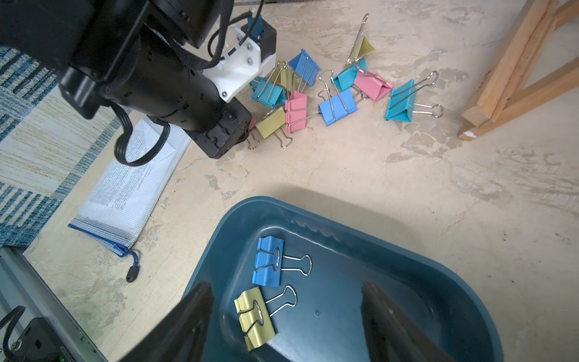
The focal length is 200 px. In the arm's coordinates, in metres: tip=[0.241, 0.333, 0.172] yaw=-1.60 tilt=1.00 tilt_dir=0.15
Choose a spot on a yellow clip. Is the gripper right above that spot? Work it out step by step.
Yellow clip: at (255, 316)
Where the gripper would land: (322, 299)
Gap right in the picture ≈ -0.071 m
Gap up in the picture ≈ -0.016 m
Picture right, in the arm's axes = (cos(yaw), sin(yaw)) = (cos(-1.60), sin(-1.60)) = (-0.029, -1.000)
Picture up, in the arm's axes = (-sin(yaw), cos(yaw)) = (1.000, -0.029)
Move = gap right × picture right + gap up × picture up = -0.071 × (-0.029, -1.000) + (-0.016) × (1.000, -0.029) = (-0.014, 0.071) m
Goal = tip + move = (0.241, 0.333) + (-0.014, 0.071) = (0.227, 0.404) m
Length of the move = √((-0.014)² + 0.071²) = 0.072 m
Lined up (within 0.02 m)? 0.072 ≥ 0.02, so no
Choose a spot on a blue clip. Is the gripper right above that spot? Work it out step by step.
Blue clip: at (267, 266)
Where the gripper would land: (322, 299)
Gap right in the picture ≈ -0.058 m
Gap up in the picture ≈ 0.030 m
Picture right, in the arm's axes = (cos(yaw), sin(yaw)) = (cos(-1.60), sin(-1.60)) = (-0.029, -1.000)
Picture up, in the arm's axes = (-sin(yaw), cos(yaw)) = (1.000, -0.029)
Move = gap right × picture right + gap up × picture up = -0.058 × (-0.029, -1.000) + 0.030 × (1.000, -0.029) = (0.032, 0.057) m
Goal = tip + move = (0.241, 0.333) + (0.032, 0.057) = (0.273, 0.390) m
Length of the move = √(0.032² + 0.057²) = 0.065 m
Lined up (within 0.02 m)? 0.065 ≥ 0.02, so no
